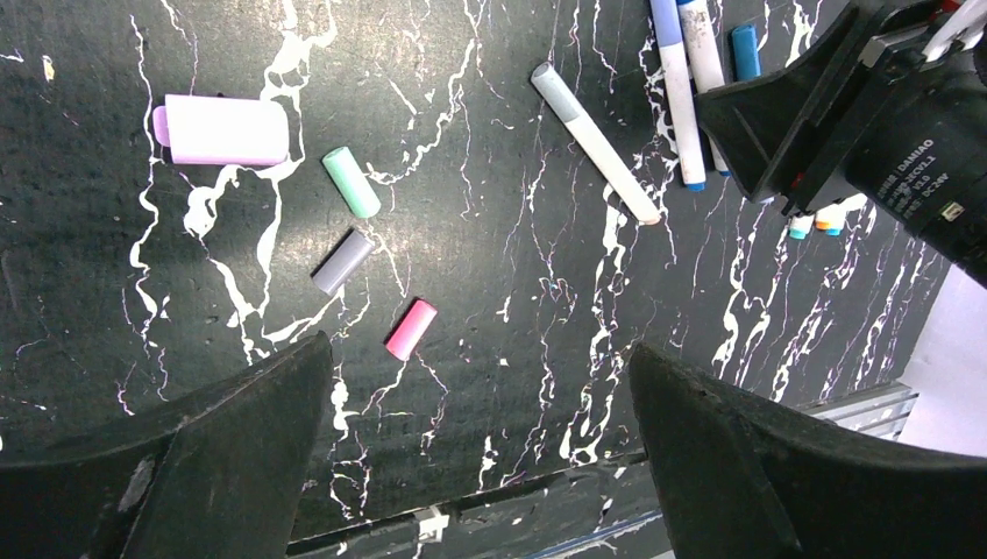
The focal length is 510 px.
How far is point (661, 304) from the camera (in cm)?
35.3
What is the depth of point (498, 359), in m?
0.300
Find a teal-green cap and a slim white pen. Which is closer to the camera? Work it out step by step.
Teal-green cap: pixel (340, 165), depth: about 21.4 cm
Slim white pen: pixel (546, 78), depth: about 24.2 cm
Depths: 21.4 < 24.2
Closer to the camera: teal-green cap
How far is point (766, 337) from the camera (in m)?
0.435
